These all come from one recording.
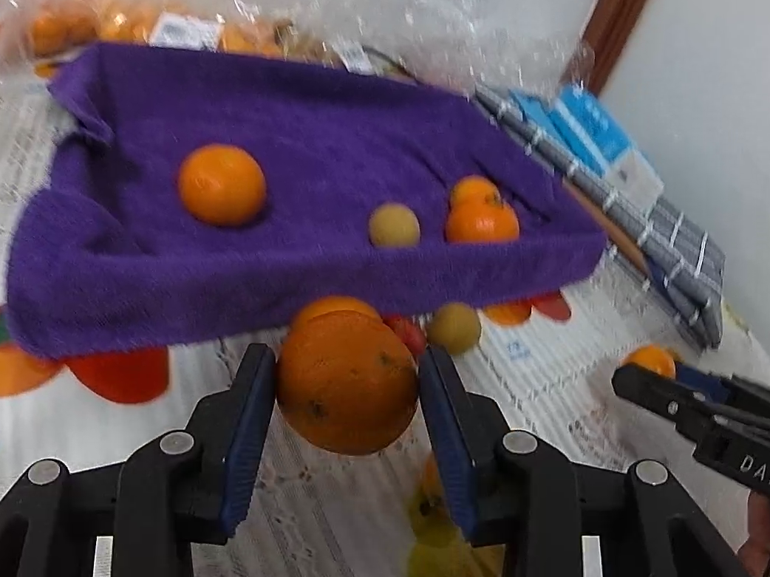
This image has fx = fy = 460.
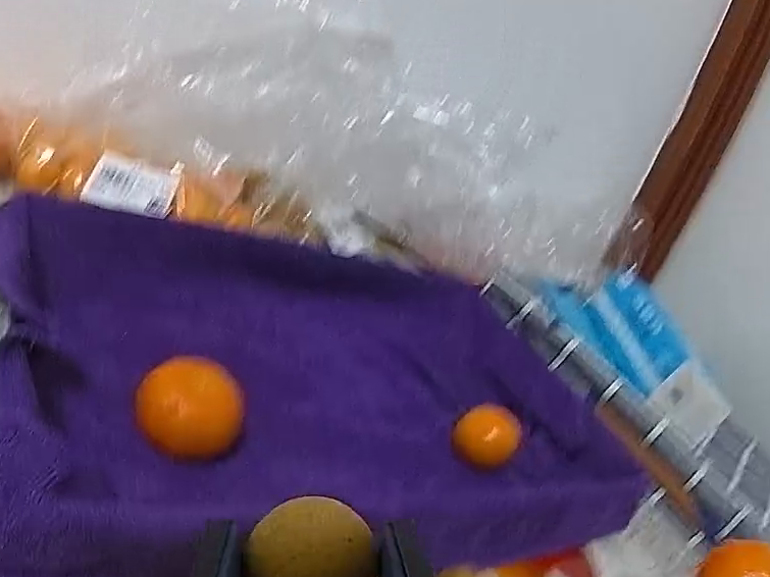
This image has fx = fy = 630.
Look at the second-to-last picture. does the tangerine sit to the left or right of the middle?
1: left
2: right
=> 1: left
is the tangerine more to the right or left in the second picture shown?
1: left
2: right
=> 1: left
